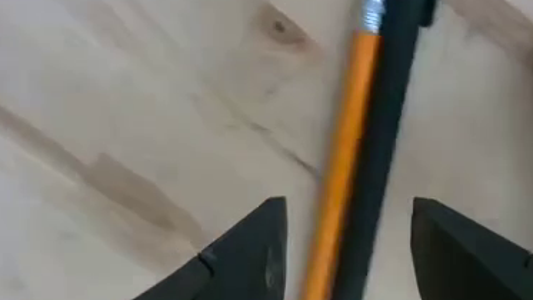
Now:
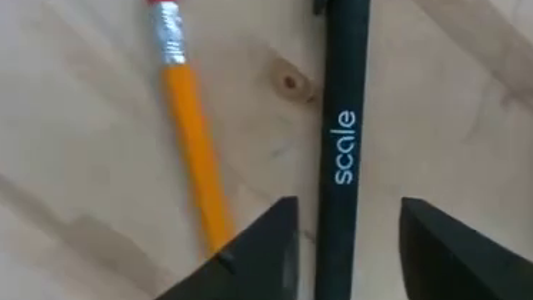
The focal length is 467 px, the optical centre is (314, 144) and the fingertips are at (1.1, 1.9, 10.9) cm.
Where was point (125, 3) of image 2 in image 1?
out of view
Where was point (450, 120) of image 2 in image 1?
[422, 53]
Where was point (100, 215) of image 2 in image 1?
[118, 154]
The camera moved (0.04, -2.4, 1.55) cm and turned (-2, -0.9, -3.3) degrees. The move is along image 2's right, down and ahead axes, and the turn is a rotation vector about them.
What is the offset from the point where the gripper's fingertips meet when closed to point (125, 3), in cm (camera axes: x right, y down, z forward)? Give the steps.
In image 1: out of view, so can't triangulate
Estimated depth ≈ 11.5 cm
Right of the camera = (x − centre x) × depth / focal length = (125 − 314) × 11.5 / 467 = -4.7 cm
Down from the camera = (y − centre y) × depth / focal length = (3 − 144) × 11.5 / 467 = -3.5 cm
From the fingertips = (right, down, depth) − fingertips = (-4.7, -3.5, 11.5) − (1.1, 1.9, 10.9) = (-5.8, -5.4, 0.6) cm
Between the fingers? no
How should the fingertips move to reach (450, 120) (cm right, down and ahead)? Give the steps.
In image 1: (422, 53)
Lens distortion: small
With the camera's turn undone = (422, 53) rotated by (2, 0.9, 3.3) degrees = (436, 42)
Shift in y = 42 − 120 = -78 px
Pixels from centre = 42 − 144 = -102 px
Depth = (focal length × move down − pixels from centre × move ahead) / shift = (467 × (-2.4) − (-102) × 1.55) / (-78) = (-1120.8 − (-158.1)) / (-78) = -962.7 / (-78) = 12.3 cm
Right of the camera = (x − centre x) × depth / focal length = (450 − 314) × 12.3 / 467 = 3.6 cm
Down from the camera = (y − centre y) × depth / focal length = (120 − 144) × 12.3 / 467 = -0.6 cm
From the fingertips = (right, down, depth) − fingertips = (3.6, -0.6, 12.3) − (1.1, 1.9, 10.9) = (2.5, -2.5, 1.4) cm
Between the fingers? no
